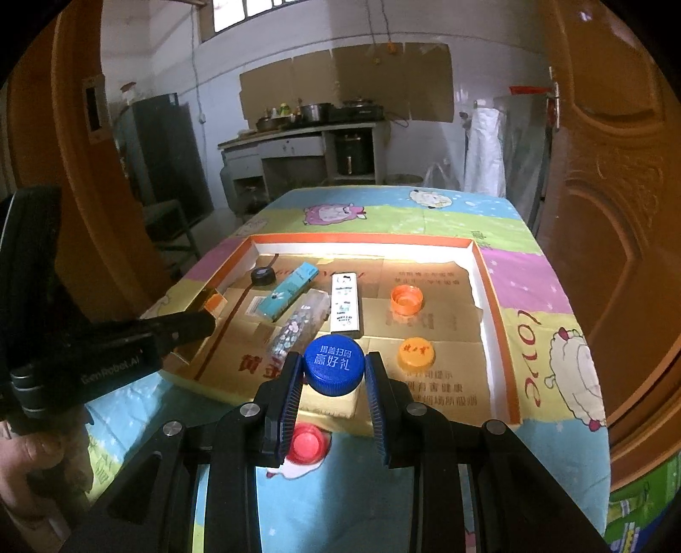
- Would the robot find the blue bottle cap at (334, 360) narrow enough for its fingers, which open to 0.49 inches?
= No
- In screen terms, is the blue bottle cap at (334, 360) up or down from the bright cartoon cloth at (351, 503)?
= up
